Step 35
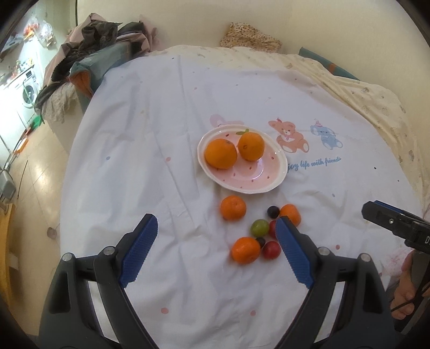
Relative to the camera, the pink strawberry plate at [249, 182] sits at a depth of 337 mm.
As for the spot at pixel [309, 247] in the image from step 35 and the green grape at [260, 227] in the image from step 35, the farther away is the green grape at [260, 227] in the image from step 35.
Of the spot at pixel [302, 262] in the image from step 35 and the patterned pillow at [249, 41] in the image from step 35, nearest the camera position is the spot at pixel [302, 262] in the image from step 35.
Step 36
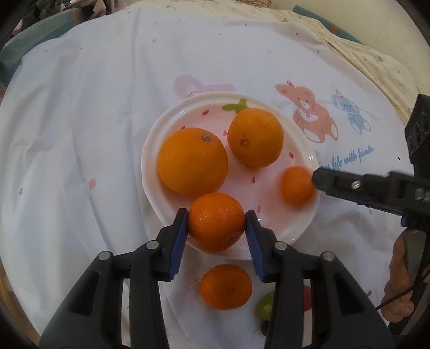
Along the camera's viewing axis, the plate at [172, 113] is 178 mm out.
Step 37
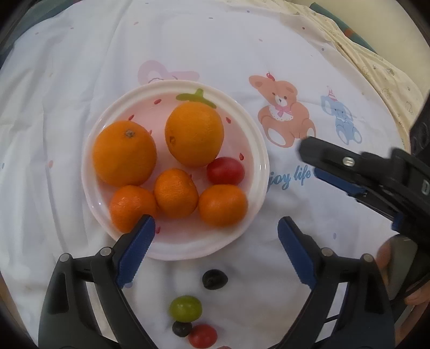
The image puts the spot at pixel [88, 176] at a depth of 127 mm.
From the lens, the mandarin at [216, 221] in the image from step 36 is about 100 mm away.
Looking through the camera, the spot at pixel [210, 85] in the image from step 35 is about 532 mm away.
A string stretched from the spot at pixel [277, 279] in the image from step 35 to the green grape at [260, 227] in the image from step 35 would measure 96 mm.
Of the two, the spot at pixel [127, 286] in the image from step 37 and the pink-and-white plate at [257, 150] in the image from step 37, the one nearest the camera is the spot at pixel [127, 286] in the image from step 37.
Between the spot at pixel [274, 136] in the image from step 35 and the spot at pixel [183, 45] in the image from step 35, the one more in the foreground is the spot at pixel [274, 136] in the image from step 35.
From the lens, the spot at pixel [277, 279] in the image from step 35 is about 214 mm away.
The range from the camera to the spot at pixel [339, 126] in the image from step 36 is 239 mm.
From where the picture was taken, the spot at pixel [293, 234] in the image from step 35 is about 86 mm away.
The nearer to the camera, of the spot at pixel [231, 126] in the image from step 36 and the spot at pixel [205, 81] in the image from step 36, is the spot at pixel [231, 126] in the image from step 36.
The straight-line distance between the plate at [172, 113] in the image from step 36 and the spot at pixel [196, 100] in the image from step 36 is 38 mm.
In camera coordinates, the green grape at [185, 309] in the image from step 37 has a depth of 115 mm.
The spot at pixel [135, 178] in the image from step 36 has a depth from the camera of 147 mm.
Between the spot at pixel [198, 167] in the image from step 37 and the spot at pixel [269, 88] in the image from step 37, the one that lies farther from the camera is the spot at pixel [269, 88] in the image from step 37.
